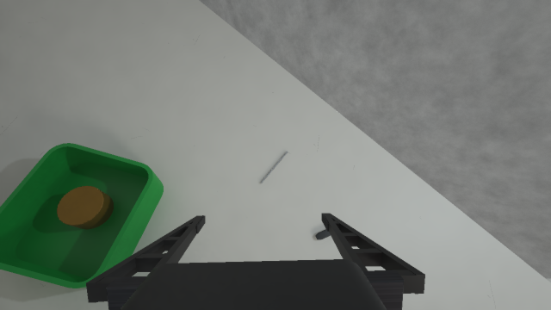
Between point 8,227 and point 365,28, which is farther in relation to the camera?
point 365,28

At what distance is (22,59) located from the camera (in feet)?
1.437

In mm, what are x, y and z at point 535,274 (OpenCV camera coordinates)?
(451, 207, 399)

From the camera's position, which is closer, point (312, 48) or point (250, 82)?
point (250, 82)

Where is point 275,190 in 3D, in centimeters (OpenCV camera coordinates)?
(-0.1, 6.2, 39.6)

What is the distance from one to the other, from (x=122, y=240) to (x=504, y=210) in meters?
0.981

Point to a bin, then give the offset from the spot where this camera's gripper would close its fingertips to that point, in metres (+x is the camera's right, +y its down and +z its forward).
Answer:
[61, 244], offset (-0.282, 0.081, 0.168)

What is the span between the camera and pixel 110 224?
33.1 centimetres

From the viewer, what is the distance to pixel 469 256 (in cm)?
39.6

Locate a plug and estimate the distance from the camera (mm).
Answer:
(323, 234), 368 mm

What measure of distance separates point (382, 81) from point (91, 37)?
0.764m

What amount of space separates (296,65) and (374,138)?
42.2 cm

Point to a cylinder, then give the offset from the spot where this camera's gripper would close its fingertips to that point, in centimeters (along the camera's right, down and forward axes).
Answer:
(85, 207), offset (-24.6, 3.2, 16.4)

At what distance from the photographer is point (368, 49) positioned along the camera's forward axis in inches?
27.16

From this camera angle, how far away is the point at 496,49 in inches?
19.58

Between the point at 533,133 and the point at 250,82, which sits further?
the point at 533,133

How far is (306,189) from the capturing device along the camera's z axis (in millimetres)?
406

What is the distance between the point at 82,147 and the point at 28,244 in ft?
0.467

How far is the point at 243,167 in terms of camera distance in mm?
406

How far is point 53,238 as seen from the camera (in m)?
0.313
